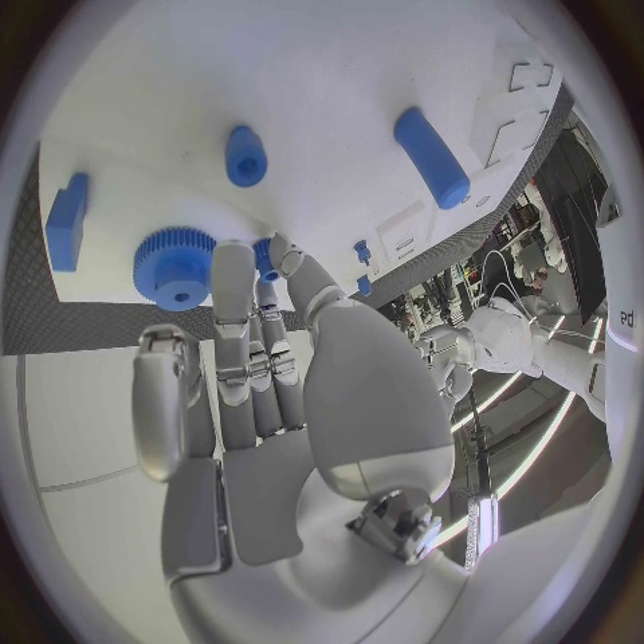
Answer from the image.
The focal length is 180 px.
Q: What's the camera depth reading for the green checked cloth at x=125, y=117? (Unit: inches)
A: not found
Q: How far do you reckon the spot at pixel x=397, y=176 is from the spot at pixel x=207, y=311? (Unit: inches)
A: 8.5 inches
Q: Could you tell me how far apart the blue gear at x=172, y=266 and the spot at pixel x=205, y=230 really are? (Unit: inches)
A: 1.1 inches
